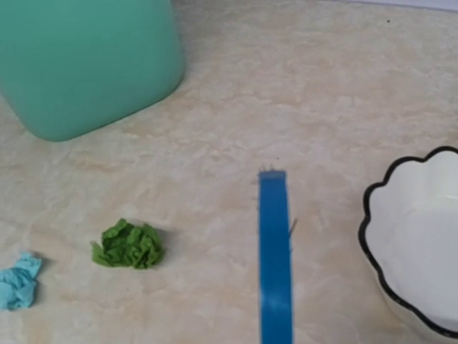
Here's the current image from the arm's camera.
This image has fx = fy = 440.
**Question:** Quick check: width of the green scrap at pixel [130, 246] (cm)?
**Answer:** ~3.1 cm

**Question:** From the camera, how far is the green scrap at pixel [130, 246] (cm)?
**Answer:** ~29.7 cm

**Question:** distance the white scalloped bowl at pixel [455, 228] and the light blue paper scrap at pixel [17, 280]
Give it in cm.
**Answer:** ~32.2 cm

